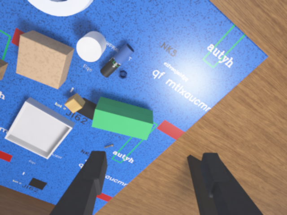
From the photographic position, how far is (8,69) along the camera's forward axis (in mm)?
337

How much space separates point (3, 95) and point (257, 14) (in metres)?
1.245

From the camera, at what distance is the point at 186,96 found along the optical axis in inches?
14.10

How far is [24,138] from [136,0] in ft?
1.205

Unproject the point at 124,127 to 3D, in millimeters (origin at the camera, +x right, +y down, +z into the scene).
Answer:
(-36, 36, 346)

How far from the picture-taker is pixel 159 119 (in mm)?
389

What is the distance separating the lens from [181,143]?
1591 mm

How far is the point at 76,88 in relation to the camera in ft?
1.160

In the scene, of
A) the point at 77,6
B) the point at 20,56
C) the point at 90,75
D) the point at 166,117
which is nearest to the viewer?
the point at 77,6

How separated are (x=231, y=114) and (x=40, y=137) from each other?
1339 millimetres

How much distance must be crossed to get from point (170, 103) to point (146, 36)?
0.440 feet

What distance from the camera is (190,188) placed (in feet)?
6.313

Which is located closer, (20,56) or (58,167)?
(20,56)

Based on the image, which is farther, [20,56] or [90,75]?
[90,75]

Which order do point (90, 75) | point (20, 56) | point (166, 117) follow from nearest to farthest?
1. point (20, 56)
2. point (90, 75)
3. point (166, 117)

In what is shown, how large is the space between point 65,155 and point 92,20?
0.314 meters

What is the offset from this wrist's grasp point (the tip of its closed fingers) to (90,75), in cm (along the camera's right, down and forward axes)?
(-10.0, -8.3, 24.3)

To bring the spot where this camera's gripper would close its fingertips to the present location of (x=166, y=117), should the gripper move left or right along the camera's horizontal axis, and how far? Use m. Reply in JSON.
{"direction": "right", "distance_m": 0.043}

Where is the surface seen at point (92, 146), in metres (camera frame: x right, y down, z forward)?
(-0.116, 0.089, 0.433)

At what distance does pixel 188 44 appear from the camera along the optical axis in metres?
0.307

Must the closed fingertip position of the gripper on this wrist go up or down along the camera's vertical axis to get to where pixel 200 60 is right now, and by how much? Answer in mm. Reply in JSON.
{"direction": "up", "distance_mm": 106}

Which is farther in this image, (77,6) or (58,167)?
(58,167)

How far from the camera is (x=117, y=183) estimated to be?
505mm

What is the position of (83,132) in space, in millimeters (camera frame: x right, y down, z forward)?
(-130, 53, 411)

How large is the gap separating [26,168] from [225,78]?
1.662 ft

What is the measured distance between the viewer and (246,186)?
74.42 inches

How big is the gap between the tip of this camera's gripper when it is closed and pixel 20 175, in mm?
537
